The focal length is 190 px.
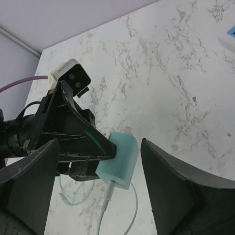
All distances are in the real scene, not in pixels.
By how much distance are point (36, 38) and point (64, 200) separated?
69.3 cm

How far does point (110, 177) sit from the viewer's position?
0.569ft

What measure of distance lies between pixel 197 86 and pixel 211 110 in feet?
0.200

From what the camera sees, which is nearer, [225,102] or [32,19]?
[225,102]

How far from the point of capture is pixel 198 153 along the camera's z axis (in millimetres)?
366

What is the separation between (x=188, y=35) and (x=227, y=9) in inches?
3.41

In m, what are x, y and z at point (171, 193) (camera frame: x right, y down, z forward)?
(0.024, 0.034, 0.088)

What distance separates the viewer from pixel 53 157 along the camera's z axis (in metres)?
0.130

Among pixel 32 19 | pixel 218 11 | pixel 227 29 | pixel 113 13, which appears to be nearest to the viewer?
pixel 227 29

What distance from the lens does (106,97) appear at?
55.0cm

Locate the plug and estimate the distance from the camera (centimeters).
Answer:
[120,153], 17.3 centimeters

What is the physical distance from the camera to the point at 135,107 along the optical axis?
0.481 meters

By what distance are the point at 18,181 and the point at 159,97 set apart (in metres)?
0.406

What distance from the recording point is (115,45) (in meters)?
0.602

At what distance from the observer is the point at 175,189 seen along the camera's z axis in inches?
3.27

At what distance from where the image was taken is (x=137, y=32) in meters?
0.564

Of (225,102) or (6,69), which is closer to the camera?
(225,102)

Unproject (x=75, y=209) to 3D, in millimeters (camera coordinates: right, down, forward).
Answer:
(-106, 233, 478)
